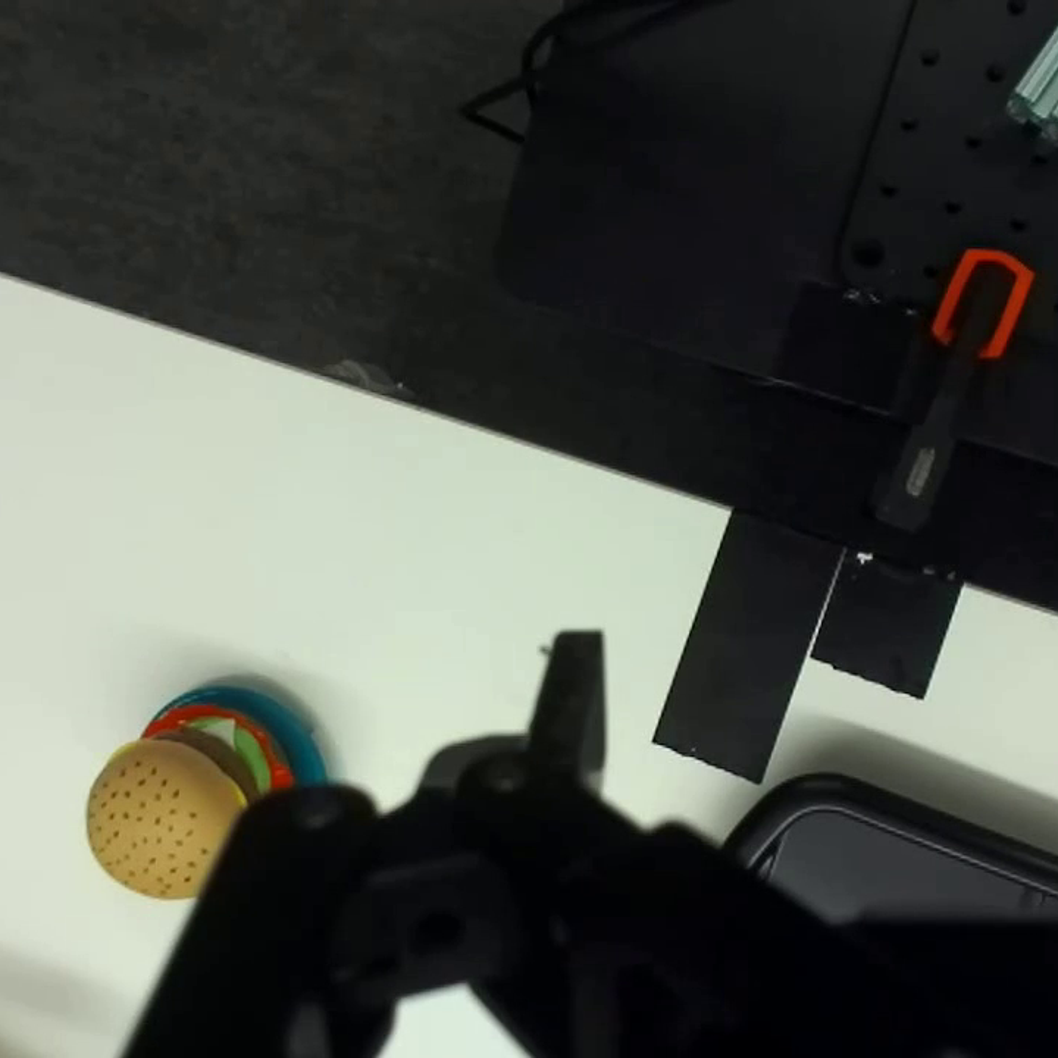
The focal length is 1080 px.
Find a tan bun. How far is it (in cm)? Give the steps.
Position in the image: (165, 795)
Opposite edges: (122, 882), (193, 748)
Apparent span = √((193 − 122)² + (882 − 748)²) = 152 px
Physical span ≈ 6.4 cm
Distance = focal length × physical span / apparent span = 1080 × 6.4 / 152 = 45.5 cm
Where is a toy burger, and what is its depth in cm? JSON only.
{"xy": [224, 751], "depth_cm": 46.5}
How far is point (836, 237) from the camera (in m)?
0.443
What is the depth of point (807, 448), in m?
0.470
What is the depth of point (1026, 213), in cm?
42.2
